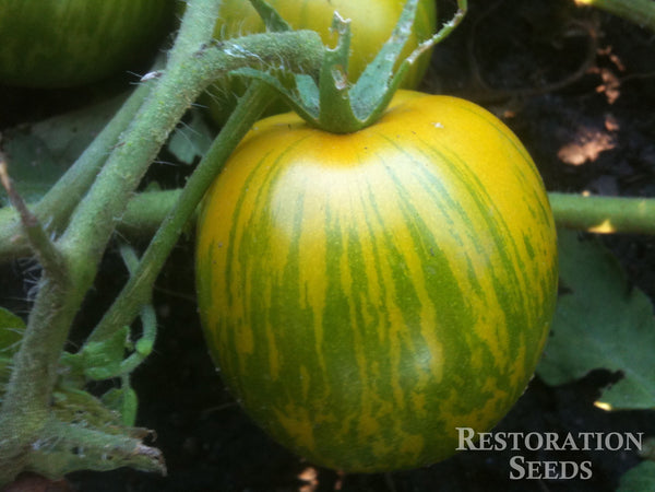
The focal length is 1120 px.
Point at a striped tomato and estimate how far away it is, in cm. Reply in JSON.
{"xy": [377, 282], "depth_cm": 18.3}
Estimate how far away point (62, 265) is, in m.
0.154
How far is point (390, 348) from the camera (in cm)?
18.5
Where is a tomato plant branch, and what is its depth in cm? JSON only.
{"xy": [181, 213], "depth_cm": 19.7}
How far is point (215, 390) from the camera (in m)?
0.260
